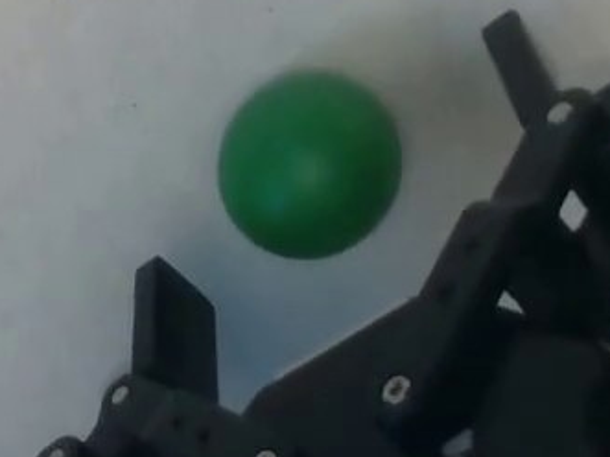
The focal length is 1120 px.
Operator: gripper aperture needed for the ball located at x=310, y=164?
Robot: approximately 1.7 inches
Operator: What is the depth value of the ball located at x=310, y=164?
Robot: approximately 9.9 inches
